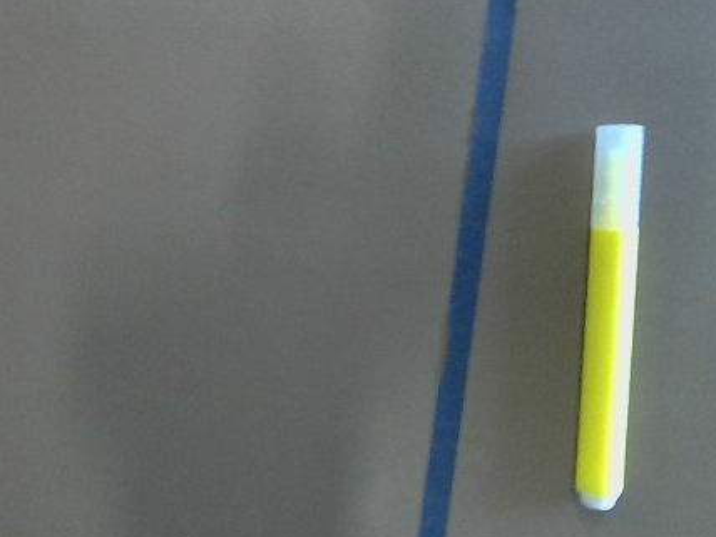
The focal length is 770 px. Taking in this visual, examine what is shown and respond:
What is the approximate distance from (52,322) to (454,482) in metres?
0.164

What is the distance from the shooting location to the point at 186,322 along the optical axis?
11.50 inches

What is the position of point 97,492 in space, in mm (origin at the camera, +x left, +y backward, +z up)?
(101, -301, -87)

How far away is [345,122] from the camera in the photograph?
281mm

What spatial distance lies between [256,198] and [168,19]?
0.242 ft

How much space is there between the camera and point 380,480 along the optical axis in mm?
291

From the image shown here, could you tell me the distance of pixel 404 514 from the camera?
0.955 feet

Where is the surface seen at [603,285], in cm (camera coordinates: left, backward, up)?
(-8.5, -26.9, -0.6)

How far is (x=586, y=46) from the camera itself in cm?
27.1

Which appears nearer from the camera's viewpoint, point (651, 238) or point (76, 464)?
point (651, 238)

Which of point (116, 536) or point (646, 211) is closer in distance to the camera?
point (646, 211)

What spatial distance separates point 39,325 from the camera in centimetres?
29.7

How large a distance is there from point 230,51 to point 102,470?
167 mm

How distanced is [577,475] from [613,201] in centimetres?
9.8

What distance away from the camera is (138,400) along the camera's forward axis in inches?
11.67

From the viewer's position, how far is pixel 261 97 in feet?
0.927

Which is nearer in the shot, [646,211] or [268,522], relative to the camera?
[646,211]

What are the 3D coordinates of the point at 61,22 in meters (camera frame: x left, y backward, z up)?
(0.111, -0.287, 0.092)

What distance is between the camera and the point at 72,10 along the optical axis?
286 mm

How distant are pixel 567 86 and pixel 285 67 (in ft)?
0.333

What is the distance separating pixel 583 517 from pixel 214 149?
0.191m
